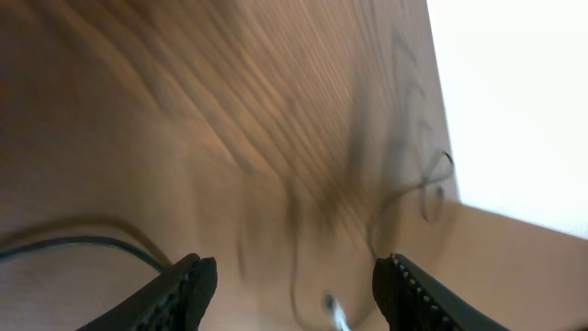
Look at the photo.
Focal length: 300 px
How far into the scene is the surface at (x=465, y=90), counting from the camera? 56.6cm
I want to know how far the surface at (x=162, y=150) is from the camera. 18.3cm
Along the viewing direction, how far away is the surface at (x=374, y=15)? 32.9cm
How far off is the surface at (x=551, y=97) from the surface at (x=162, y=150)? 61.4cm
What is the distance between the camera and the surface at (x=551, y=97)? 50.0cm
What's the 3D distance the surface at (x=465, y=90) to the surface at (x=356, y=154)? 33.6cm
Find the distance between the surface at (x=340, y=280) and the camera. 43.7cm
